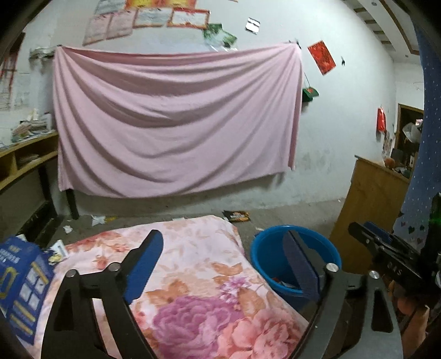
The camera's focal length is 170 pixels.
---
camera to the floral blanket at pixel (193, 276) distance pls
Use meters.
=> About 0.270m.
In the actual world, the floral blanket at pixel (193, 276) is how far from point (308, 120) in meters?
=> About 1.503m.
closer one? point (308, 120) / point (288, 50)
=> Point (288, 50).
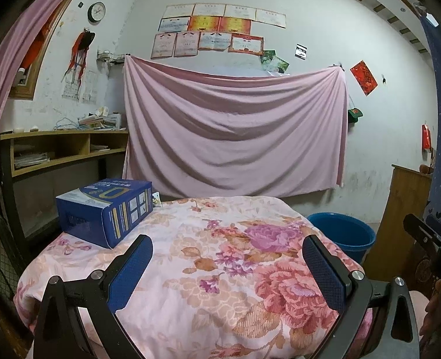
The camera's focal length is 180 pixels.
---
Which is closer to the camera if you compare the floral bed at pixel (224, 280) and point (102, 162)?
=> The floral bed at pixel (224, 280).
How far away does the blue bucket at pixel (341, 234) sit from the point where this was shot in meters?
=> About 0.558m.
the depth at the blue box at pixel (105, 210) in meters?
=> About 0.227m.
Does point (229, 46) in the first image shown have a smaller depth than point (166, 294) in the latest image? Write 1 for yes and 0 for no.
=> 0
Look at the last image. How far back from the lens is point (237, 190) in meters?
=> About 1.301m.
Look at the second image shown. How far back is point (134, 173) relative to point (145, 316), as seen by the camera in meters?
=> About 1.113m.
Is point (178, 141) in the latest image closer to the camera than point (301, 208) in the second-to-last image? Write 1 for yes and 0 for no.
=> 1
